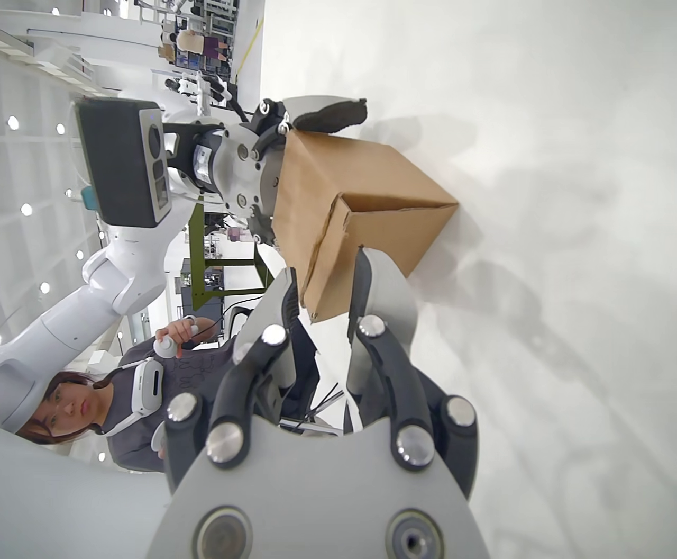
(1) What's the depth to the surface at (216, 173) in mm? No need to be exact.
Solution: 207
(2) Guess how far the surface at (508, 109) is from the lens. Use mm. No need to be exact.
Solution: 115
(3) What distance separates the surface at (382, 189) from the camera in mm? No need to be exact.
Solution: 127
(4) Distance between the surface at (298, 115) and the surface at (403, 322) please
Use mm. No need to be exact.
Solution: 136
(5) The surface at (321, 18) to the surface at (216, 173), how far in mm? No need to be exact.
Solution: 238
